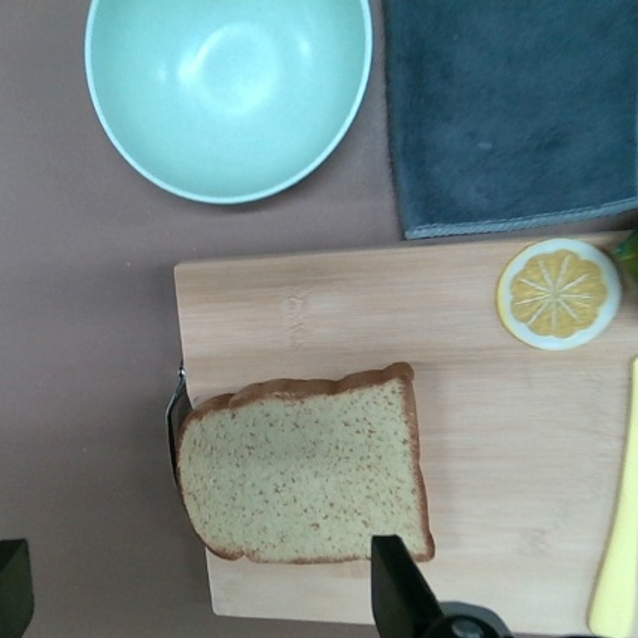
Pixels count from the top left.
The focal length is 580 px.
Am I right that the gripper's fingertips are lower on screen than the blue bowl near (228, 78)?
Yes
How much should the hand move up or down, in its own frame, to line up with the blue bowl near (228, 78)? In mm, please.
Up: 177 mm
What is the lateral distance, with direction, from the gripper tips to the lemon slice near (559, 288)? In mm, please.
Right: 176 mm
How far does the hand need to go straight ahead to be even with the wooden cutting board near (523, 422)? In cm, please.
15.1 cm
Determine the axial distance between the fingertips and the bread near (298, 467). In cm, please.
16.3 cm
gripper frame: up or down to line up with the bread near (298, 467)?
Down
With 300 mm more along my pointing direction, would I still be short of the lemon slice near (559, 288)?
No
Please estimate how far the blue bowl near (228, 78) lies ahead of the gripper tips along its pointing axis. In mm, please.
160 mm
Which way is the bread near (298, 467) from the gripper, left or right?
Right
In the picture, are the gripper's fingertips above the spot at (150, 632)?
Yes
